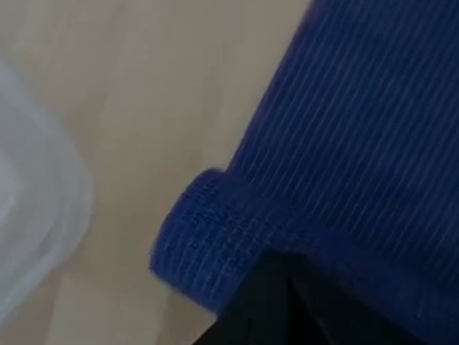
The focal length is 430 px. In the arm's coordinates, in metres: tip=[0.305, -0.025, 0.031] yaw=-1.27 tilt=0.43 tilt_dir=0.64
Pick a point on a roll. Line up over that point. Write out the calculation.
Roll: pixel (205, 245)
Where the gripper would land: (292, 264)
Offset right in the image ≈ -0.022 m
Offset up in the image ≈ 0.008 m
Image right, in the arm's axes = (cos(yaw), sin(yaw)) = (cos(-1.27), sin(-1.27)) = (0.296, -0.955)
Image up, in the arm's axes = (-sin(yaw), cos(yaw)) = (0.955, 0.296)
Move = offset right × image right + offset up × image up = -0.022 × (0.296, -0.955) + 0.008 × (0.955, 0.296) = (0.001, 0.023) m
Goal = tip + move = (0.305, -0.025) + (0.001, 0.023) = (0.306, -0.002) m
Distance to move = √(0.001² + 0.023²) = 0.023 m
Lined up before the move (within 0.02 m)? 0.023 ≥ 0.02, so no
